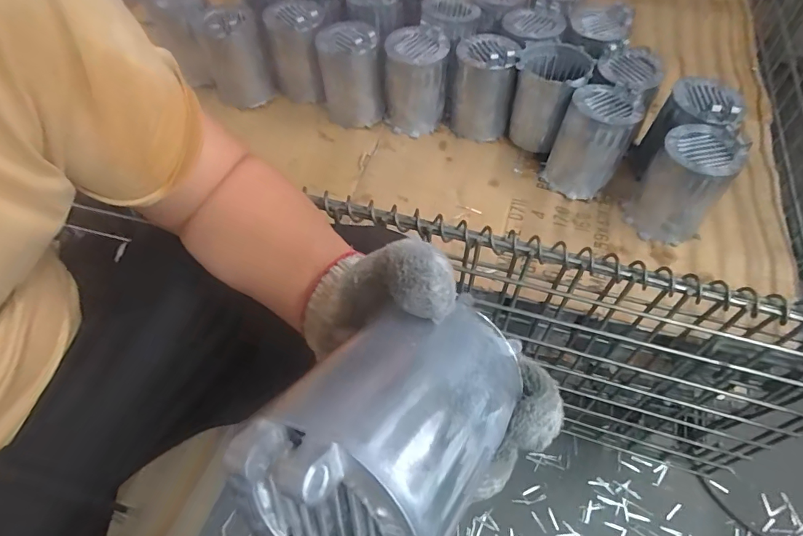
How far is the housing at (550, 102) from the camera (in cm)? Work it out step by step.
Endpoints: (563, 42), (527, 152)
Physical span: about 16.4 cm
Span in pixels = sqrt((563 - 527)^2 + (152 - 42)^2) = 116 px
Focal length: about 450 px
Depth = focal length * physical span / span in pixels = 450 * 16.4 / 116 = 63.6 cm
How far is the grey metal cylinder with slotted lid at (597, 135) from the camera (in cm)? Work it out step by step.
Endpoints: (619, 86), (564, 197)
Physical span: about 16.2 cm
Span in pixels = sqrt((619 - 564)^2 + (197 - 86)^2) = 124 px
Depth = focal length * physical span / span in pixels = 450 * 16.2 / 124 = 58.8 cm
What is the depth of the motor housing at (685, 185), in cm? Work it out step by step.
Endpoints: (719, 126), (650, 241)
Physical span: about 16.4 cm
Span in pixels = sqrt((719 - 650)^2 + (241 - 126)^2) = 134 px
Depth = focal length * physical span / span in pixels = 450 * 16.4 / 134 = 55.1 cm
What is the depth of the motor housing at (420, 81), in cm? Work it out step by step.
Endpoints: (418, 25), (418, 138)
Physical span: about 16.6 cm
Span in pixels = 138 - 25 = 113 px
Depth = focal length * physical span / span in pixels = 450 * 16.6 / 113 = 66.1 cm
